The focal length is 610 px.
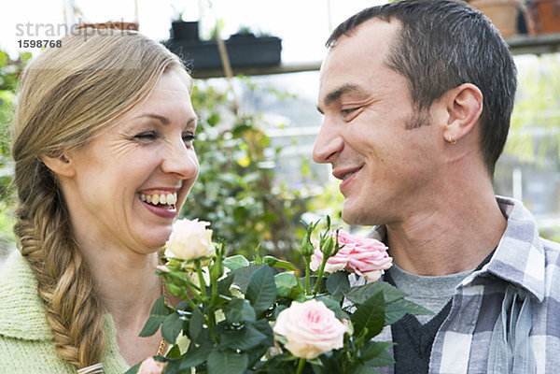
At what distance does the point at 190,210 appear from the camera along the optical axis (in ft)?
9.11

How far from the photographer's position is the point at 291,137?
12.1ft

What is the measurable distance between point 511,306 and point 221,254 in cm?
69

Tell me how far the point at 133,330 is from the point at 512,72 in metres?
1.14

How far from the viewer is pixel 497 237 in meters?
1.45

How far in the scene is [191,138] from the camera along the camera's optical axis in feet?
4.91

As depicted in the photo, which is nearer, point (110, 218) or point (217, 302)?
point (217, 302)

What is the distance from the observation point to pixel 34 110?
1396mm

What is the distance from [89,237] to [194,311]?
63cm

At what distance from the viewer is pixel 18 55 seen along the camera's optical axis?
293cm

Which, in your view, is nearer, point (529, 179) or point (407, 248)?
point (407, 248)

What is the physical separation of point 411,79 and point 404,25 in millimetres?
156

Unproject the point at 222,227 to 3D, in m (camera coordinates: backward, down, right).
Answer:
(-2.76, 0.18, -0.26)

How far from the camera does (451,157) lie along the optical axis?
146cm

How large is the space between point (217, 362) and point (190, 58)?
238 cm

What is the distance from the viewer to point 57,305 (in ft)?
4.29

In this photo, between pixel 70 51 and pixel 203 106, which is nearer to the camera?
pixel 70 51

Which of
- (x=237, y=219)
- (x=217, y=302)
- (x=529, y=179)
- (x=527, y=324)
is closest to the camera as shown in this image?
(x=217, y=302)

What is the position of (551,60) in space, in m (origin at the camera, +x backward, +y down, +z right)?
(-3.64, -0.76, 1.62)

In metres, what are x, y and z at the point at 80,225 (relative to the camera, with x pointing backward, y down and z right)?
(-1.45, 0.09, -0.47)

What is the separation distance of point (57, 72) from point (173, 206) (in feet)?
1.31

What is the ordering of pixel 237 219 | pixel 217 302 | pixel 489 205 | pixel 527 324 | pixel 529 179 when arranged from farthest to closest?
1. pixel 529 179
2. pixel 237 219
3. pixel 489 205
4. pixel 527 324
5. pixel 217 302

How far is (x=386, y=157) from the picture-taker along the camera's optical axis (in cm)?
139
